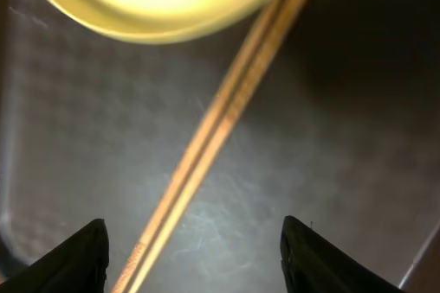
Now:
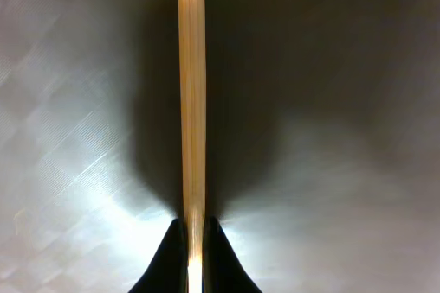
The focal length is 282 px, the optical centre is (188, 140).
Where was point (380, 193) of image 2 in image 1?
[345, 205]
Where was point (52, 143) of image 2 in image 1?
[164, 130]
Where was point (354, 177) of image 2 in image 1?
[330, 191]
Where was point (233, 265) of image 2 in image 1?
on the gripper
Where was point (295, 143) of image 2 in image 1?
[297, 161]
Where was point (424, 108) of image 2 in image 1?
[376, 158]
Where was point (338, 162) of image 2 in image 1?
[321, 179]
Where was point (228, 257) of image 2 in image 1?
on the gripper
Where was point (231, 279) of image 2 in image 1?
on the gripper
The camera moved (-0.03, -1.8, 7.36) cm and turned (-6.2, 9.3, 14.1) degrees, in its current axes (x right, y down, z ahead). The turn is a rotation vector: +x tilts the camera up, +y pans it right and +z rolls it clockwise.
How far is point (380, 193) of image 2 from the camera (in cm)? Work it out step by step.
Same point in image 1: (345, 205)
Lens distortion: small
Corrected for the turn = (345, 205) rotated by (6.2, -9.3, -14.1) degrees = (295, 139)
Disparity in x = 295 - 380 = -85 px
Pixels from centre = 295 - 188 = 107 px
Depth = (focal length · move right - pixels from centre · move ahead) / disparity = (282 · (-0.03) - 107 · 7.36) / (-85) = (-8.46 - 787.52) / (-85) = -795.98 / (-85) = 9.4 cm
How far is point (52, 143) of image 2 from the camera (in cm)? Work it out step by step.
Same point in image 1: (164, 130)
Lens distortion: small
Corrected for the turn = (164, 130) rotated by (6.2, -9.3, -14.1) degrees = (111, 111)
Disparity in x = 111 - 52 = 59 px
Pixels from centre = 111 - 188 = -77 px
Depth = (focal length · move right - pixels from centre · move ahead) / disparity = (282 · (-0.03) - (-77) · 7.36) / 59 = (-8.46 - (-566.72)) / 59 = 558.26 / 59 = 9.5 cm
